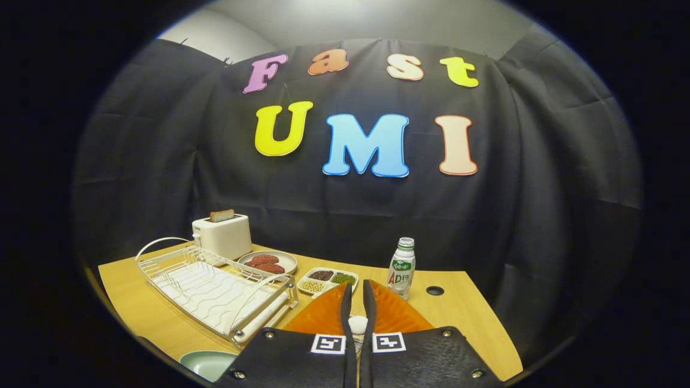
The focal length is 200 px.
Question: What distance is the wooden table at (468, 317) from the camera at? (in cm) Just the number.
Answer: 29.2

Question: Tell me how far into the scene the point at (352, 82) sits, measured from the camera. (in cm) Just the number.
Answer: 72.3

Question: Which is more close to camera, the point at (212, 288) or the point at (273, 261)?
Answer: point at (212, 288)

Question: If you stretched a string from the point at (285, 309) straight to the point at (250, 211), how long would it be? (in cm) Just the number.
Answer: 59.4

Question: Could you check which is nearer to the camera, the point at (285, 309) or the point at (250, 211)?
Answer: point at (285, 309)

Question: From the camera, how far is the point at (248, 238)? (in cm) Just the number.
Answer: 64.5

Question: Distance of the point at (446, 208) from the lens? (in cm) Just the number.
Answer: 65.8

Question: How far do you reckon the wooden table at (468, 317) is from the point at (352, 82)? (in cm) Just the number.
Answer: 101.6

